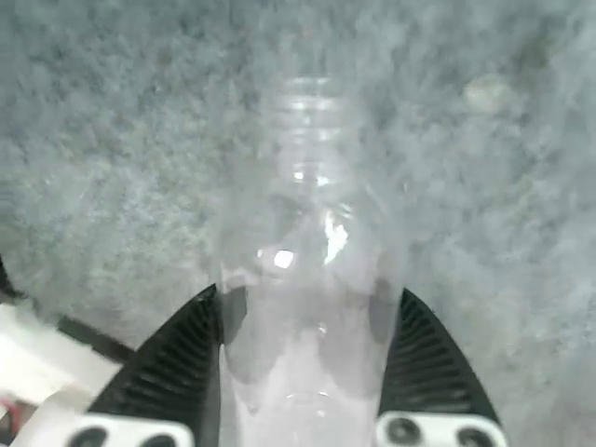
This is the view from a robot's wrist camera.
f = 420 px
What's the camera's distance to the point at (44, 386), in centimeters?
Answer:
From the lens, the point at (44, 386) is about 17.3 cm away.
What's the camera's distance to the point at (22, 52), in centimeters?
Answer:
From the lens, the point at (22, 52) is about 10.5 cm away.
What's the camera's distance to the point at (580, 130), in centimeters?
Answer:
From the lens, the point at (580, 130) is about 9.4 cm away.
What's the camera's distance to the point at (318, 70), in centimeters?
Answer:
From the lens, the point at (318, 70) is about 9.6 cm away.
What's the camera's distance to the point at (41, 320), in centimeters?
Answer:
From the lens, the point at (41, 320) is about 16.9 cm away.
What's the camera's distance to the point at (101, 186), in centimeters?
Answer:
From the lens, the point at (101, 186) is about 12.6 cm away.
